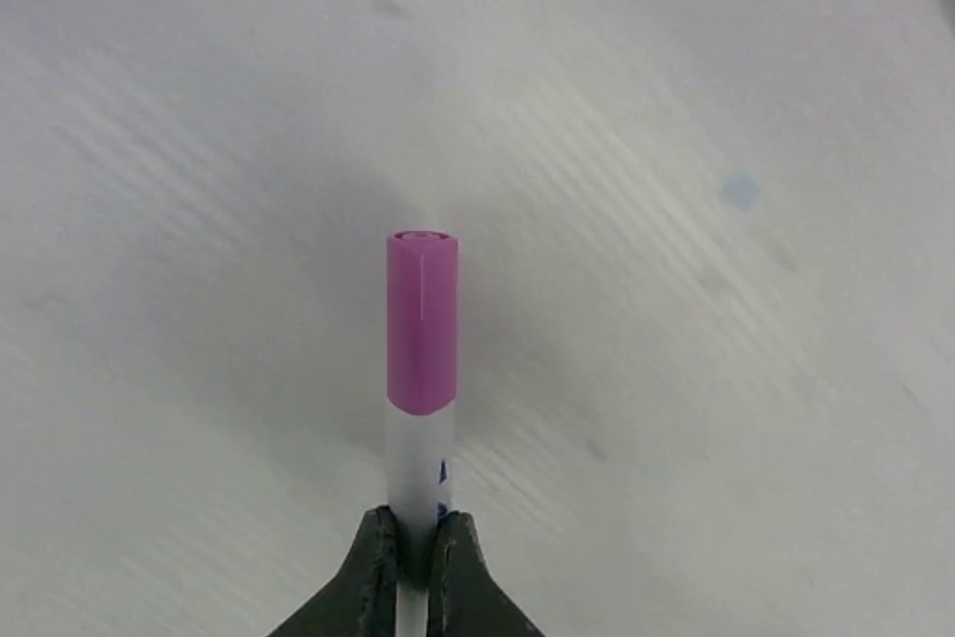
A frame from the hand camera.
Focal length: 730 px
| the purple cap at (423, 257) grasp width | 11 mm. |
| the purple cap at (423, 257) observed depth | 116 mm. |
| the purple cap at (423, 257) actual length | 31 mm. |
